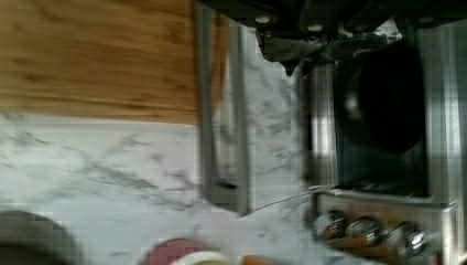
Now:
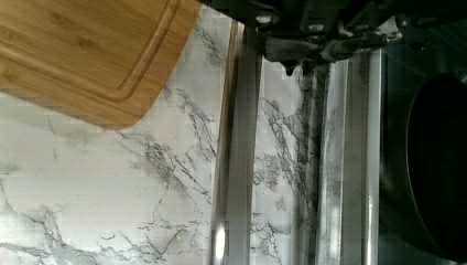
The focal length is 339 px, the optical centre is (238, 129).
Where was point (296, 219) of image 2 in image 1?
[306, 144]
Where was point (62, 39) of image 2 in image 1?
[170, 89]
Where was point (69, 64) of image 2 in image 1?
[177, 100]
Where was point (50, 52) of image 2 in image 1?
[167, 98]
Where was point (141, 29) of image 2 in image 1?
[202, 68]
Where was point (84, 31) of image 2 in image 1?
[178, 81]
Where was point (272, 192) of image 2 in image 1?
[289, 133]
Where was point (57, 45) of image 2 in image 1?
[169, 93]
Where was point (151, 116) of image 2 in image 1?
[216, 111]
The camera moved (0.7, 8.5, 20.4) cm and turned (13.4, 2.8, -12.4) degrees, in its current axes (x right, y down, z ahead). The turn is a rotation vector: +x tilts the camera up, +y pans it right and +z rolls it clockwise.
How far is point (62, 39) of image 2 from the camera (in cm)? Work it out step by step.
In image 1: (170, 89)
Lens distortion: small
Without the rotation = (170, 89) rotated by (-13.4, -2.8, 12.4) degrees = (155, 152)
Parallax in y = 152 - 39 = 113 px
Pixels from centre = 152 - 129 = 23 px
Depth = (focal length * move down - pixels from centre * move ahead) / parallax = (339 * 8.5 - 23 * 20.4) / 113 = (2881.5 - 469.2) / 113 = 2412.3 / 113 = 21.3 cm
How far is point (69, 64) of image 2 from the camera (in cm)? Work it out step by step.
In image 1: (177, 100)
Lens distortion: small
Without the rotation = (177, 100) rotated by (-13.4, -2.8, 12.4) degrees = (159, 165)
Parallax in y = 165 - 64 = 101 px
Pixels from centre = 165 - 129 = 36 px
Depth = (focal length * move down - pixels from centre * move ahead) / parallax = (339 * 8.5 - 36 * 20.4) / 101 = (2881.5 - 734.4) / 101 = 2147.1 / 101 = 21.3 cm
